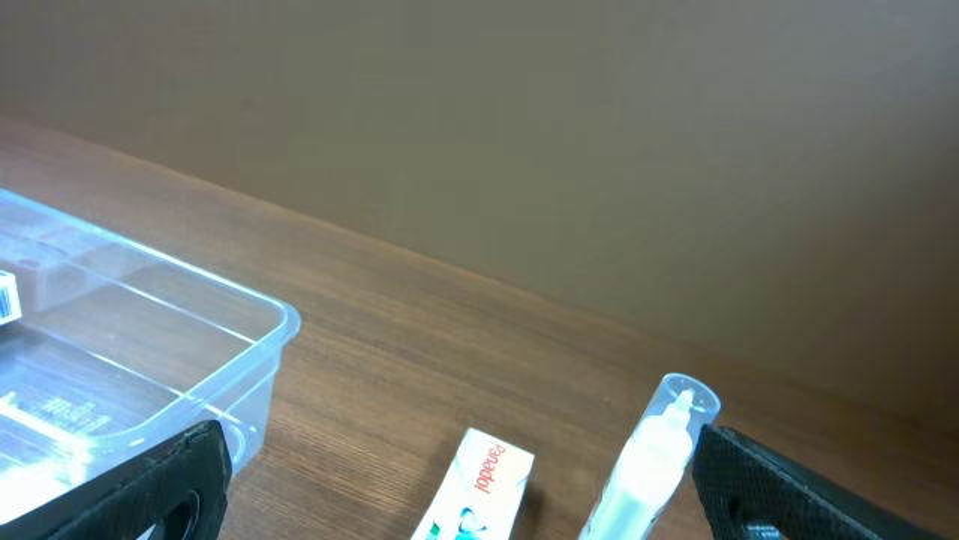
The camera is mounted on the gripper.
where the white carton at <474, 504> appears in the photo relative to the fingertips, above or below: Below.
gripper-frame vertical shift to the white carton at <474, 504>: Down: 6.9 in.
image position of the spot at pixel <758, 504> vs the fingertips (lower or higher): Lower.
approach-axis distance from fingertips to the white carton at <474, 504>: 5.1 in.
